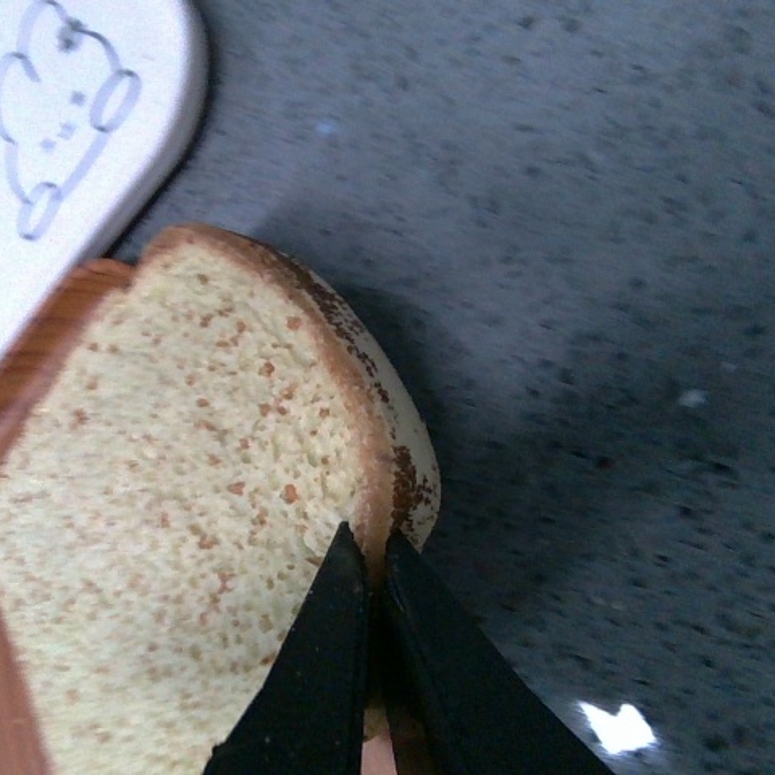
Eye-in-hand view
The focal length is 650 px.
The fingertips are 1.5 inches off the countertop.
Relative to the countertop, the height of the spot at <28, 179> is 0.0 inches.
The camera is 5.0 inches above the countertop.
